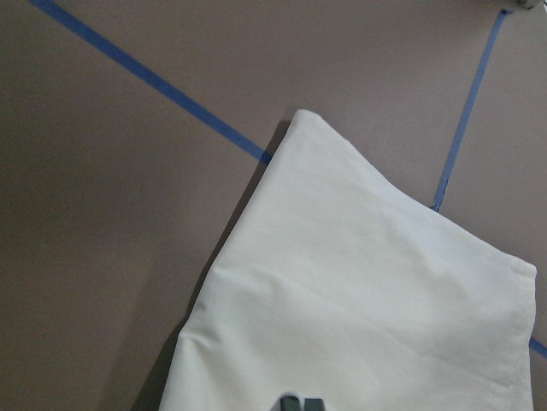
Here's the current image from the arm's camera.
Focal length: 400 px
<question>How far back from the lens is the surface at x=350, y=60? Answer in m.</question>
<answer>Approx. 0.371 m.</answer>
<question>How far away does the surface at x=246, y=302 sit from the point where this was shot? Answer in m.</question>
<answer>Approx. 0.284 m.</answer>
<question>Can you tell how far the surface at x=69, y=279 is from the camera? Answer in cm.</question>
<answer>Approx. 24.6 cm.</answer>
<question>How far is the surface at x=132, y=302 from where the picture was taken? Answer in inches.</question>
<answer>Approx. 10.1 in.</answer>
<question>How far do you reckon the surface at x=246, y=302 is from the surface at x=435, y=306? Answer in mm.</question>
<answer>Approx. 172 mm.</answer>
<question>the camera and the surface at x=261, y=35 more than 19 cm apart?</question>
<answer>Yes.</answer>
